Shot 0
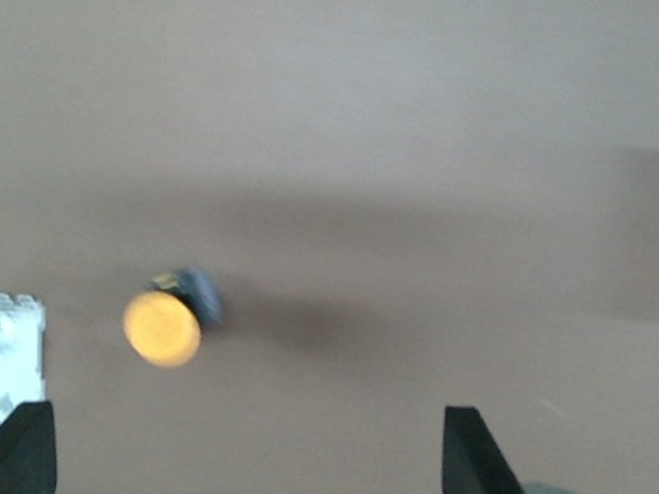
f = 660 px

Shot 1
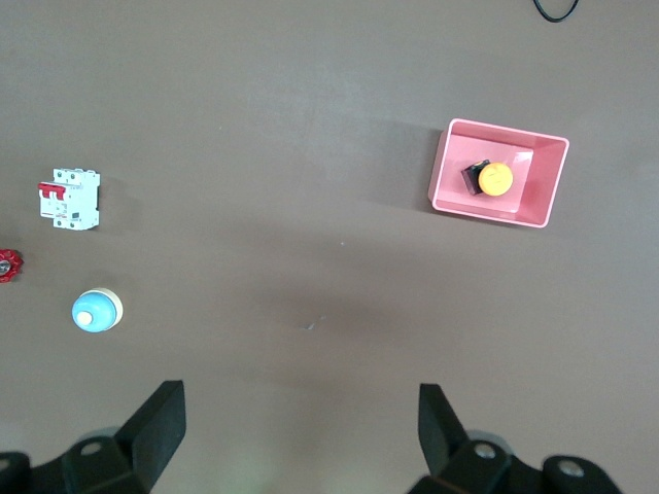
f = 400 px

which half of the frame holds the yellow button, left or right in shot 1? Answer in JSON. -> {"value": "right"}
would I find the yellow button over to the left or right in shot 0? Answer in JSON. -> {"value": "left"}
